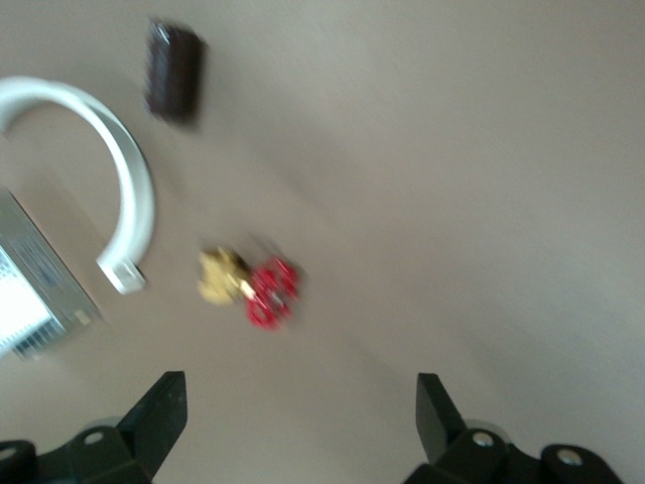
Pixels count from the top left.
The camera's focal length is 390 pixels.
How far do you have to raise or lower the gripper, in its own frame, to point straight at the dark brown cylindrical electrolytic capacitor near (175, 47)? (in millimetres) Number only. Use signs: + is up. +187
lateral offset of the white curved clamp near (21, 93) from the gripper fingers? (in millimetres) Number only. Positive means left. +222
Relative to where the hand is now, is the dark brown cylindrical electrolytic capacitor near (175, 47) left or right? left
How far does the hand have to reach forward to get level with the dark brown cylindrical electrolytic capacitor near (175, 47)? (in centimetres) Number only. 11.4
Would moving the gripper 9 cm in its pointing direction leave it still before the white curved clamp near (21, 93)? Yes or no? yes
